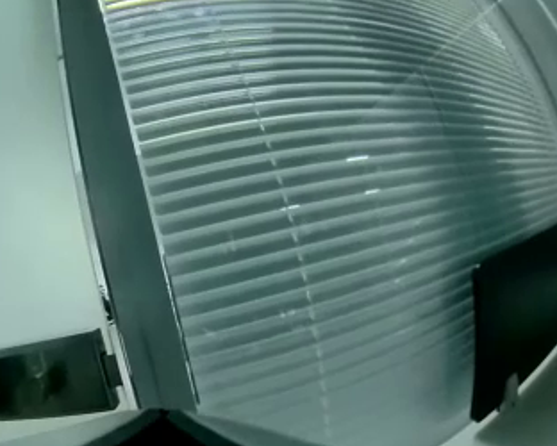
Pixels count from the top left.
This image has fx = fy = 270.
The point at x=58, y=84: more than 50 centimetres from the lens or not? no
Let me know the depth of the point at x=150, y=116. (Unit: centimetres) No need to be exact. 28
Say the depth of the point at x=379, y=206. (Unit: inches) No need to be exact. 15
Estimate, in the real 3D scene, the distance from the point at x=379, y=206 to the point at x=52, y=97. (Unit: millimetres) 428
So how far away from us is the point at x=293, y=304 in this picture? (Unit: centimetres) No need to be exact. 30
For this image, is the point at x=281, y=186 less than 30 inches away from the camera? yes
